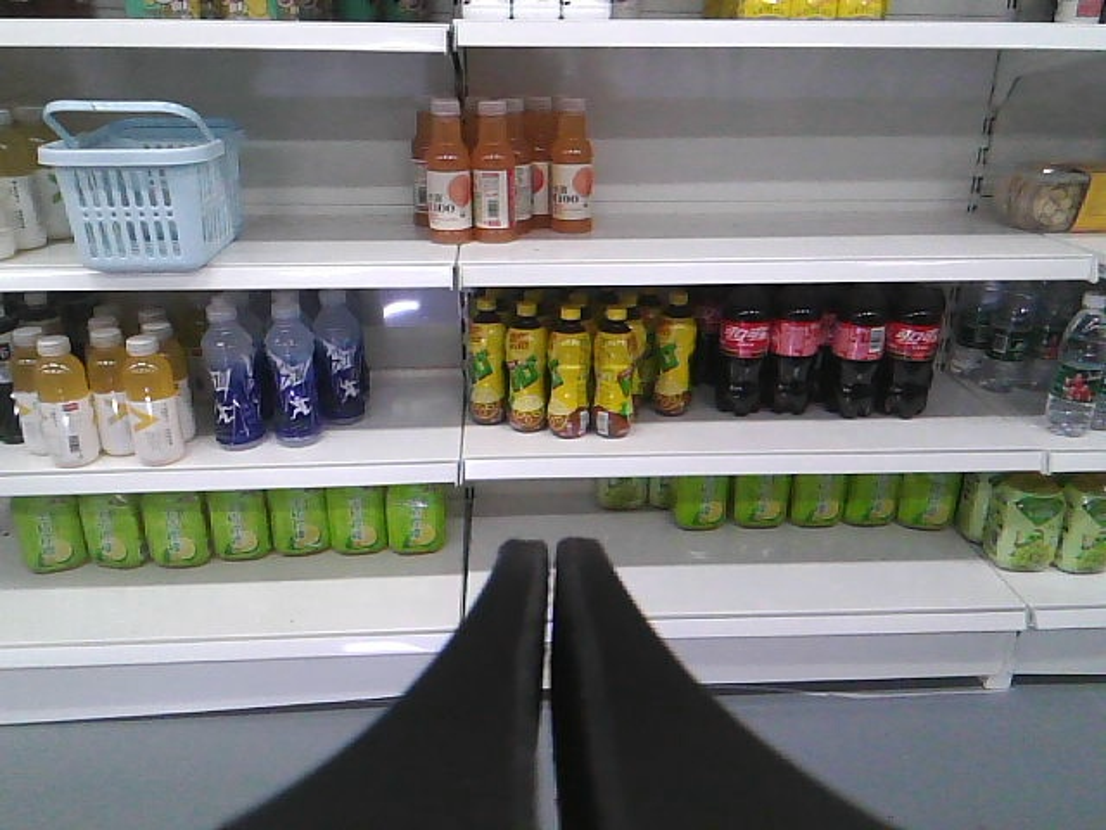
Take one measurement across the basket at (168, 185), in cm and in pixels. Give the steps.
True size ≈ 23.0 cm
Endpoints: (59, 185), (239, 185)
Apparent size = 239 − 59 = 180 px
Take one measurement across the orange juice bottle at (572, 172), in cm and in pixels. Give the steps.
True size ≈ 19.5 cm
Endpoints: (572, 99), (572, 232)
Apparent size = 232 − 99 = 133 px
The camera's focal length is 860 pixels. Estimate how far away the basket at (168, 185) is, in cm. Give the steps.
Depth = focal length × true size / apparent size = 860 × 23.0 / 180 = 109.9 cm
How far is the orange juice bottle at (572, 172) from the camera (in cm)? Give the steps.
Depth = focal length × true size / apparent size = 860 × 19.5 / 133 = 126.1 cm
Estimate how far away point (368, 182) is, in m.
1.445
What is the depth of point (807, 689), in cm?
141.6
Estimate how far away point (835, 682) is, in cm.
141.6
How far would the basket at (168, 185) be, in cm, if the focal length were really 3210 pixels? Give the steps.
Depth = focal length × true size / apparent size = 3210 × 23.0 / 180 = 410.2 cm
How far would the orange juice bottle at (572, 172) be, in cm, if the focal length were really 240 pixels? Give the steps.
Depth = focal length × true size / apparent size = 240 × 19.5 / 133 = 35.2 cm
